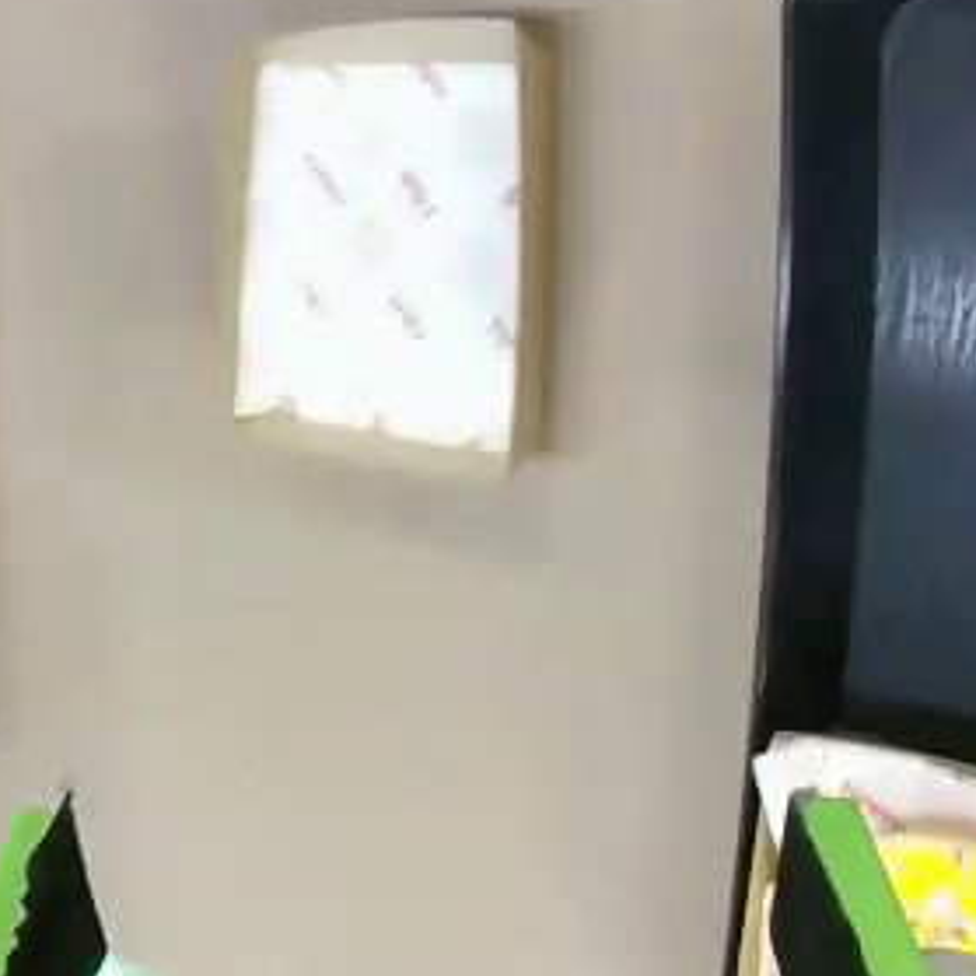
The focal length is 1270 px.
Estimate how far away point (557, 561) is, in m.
0.420
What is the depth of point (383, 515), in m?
0.467
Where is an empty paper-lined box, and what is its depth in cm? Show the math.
Pixel: (386, 239)
Edges: (395, 22), (395, 453)
Size in the image = 453 - 22 = 431 px
Real size ≈ 15.0 cm
Depth = focal length · real size / size in the image = 1270 · 15.0 / 431 = 44.2 cm
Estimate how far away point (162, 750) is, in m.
0.590
